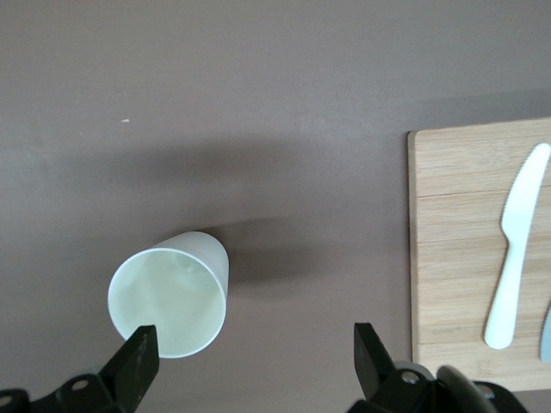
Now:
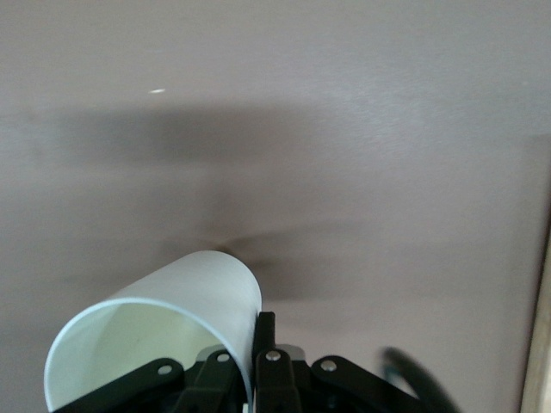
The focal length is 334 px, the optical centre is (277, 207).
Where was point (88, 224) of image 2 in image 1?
[81, 218]
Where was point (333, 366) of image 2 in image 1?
on the gripper
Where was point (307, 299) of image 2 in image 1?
[242, 263]
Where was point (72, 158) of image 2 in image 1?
[68, 171]
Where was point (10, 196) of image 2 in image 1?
[25, 200]
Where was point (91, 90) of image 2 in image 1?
[80, 123]
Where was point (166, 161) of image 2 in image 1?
[134, 168]
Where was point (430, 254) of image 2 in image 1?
[327, 223]
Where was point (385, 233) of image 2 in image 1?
[292, 210]
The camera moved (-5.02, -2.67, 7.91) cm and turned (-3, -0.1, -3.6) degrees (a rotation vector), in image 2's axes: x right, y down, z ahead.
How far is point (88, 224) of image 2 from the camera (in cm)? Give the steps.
In image 1: (81, 218)
Lens distortion: small
With the camera's turn undone = (81, 218) rotated by (3, 0.1, 3.6) degrees = (82, 188)
Disparity in y = 188 - 224 = -36 px
Pixels from centre = 188 - 207 = -19 px
Depth = (focal length * move down - pixels from centre * move ahead) / disparity = (334 * (-2.67) - (-19) * 7.91) / (-36) = (-891.78 - (-150.29)) / (-36) = -741.49 / (-36) = 20.6 cm
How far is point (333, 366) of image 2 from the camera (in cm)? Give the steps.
In image 1: it moves with the camera, so can't triangulate
Depth ≈ 10.7 cm
